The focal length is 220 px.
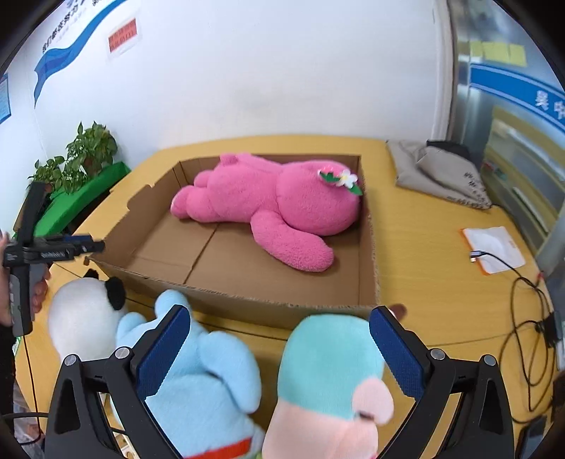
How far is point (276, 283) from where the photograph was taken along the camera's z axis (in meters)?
0.30

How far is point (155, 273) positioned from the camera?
33.2 cm

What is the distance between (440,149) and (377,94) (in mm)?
318

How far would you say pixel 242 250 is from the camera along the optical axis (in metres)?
0.35

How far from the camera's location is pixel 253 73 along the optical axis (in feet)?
2.14

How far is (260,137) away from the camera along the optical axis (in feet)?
2.71

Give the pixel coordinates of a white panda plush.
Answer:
[81, 318]

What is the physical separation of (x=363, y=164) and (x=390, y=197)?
0.589 feet

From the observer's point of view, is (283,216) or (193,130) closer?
(283,216)

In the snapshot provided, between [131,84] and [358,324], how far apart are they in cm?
130.9

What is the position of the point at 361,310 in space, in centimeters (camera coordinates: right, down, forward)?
(7.6, 6.3, 18.3)

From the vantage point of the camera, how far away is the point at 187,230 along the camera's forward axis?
400 mm

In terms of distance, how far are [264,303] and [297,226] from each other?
0.14 m

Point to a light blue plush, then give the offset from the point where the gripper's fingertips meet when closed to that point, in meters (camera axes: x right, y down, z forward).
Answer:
(212, 381), offset (-0.058, 0.082, 0.022)

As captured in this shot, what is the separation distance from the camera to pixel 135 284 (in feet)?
0.88

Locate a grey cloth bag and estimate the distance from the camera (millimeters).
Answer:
[438,173], 430 millimeters

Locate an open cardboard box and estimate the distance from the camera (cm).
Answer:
(247, 300), 20.3 cm

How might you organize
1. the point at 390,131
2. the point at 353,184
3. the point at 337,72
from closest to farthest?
the point at 353,184, the point at 337,72, the point at 390,131

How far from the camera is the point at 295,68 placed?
61.3cm

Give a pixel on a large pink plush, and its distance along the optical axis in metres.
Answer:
[268, 201], 0.309 metres

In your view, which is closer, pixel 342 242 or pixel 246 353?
pixel 246 353

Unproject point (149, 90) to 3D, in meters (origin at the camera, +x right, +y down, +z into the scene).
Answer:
(-0.628, -0.743, 0.717)
